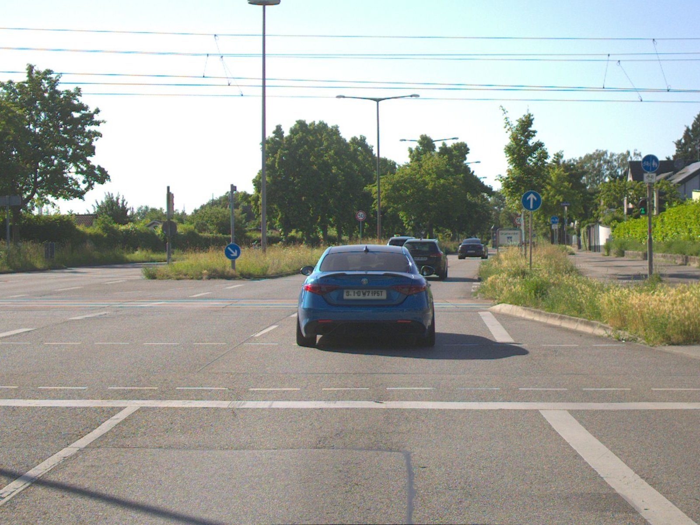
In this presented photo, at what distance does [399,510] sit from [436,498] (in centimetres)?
47

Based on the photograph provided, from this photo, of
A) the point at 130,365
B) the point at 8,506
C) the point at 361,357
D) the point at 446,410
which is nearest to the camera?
the point at 8,506

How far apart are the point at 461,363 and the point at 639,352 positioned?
3.25 m

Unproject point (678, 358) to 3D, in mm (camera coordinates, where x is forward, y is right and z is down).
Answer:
(18682, 4109, 1189)

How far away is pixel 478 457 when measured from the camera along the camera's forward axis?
10322 mm

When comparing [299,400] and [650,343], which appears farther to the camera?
[650,343]

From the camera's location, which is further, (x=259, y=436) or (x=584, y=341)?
(x=584, y=341)

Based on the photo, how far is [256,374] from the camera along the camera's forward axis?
16085 millimetres

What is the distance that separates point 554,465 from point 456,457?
70 cm

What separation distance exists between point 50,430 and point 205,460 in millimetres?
2009

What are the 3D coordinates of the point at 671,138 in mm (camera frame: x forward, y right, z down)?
(49713, 10688, -4119)

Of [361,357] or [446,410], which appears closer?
[446,410]

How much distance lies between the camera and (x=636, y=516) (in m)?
8.17

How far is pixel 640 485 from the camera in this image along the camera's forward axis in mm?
9169

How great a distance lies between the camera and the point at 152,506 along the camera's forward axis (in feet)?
27.4

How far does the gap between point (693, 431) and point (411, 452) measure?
8.76ft

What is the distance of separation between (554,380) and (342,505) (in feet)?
25.3

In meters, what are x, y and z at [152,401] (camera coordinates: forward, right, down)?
(13.51, -1.78, 1.24)

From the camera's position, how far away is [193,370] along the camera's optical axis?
1651 cm

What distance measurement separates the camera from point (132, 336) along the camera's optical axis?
21.7m

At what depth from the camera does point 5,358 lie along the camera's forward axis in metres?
17.9

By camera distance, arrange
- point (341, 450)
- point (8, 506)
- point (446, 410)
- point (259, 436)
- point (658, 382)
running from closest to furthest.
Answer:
point (8, 506) < point (341, 450) < point (259, 436) < point (446, 410) < point (658, 382)

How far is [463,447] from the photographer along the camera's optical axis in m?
10.8
